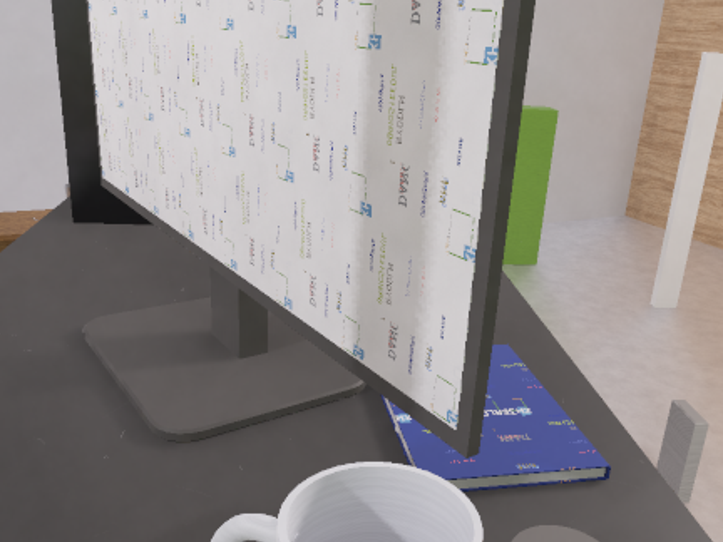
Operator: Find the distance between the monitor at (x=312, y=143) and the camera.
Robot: about 41.9 cm
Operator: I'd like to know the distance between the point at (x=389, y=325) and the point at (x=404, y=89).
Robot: about 12.0 cm
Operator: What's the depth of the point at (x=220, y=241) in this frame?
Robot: about 55.5 cm
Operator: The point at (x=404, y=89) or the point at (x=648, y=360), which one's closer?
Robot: the point at (x=404, y=89)
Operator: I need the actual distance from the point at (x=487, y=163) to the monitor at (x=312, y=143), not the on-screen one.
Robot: about 14.5 cm
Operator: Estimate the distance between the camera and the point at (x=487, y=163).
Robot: about 30.2 cm
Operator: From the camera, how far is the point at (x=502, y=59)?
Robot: about 28.6 cm
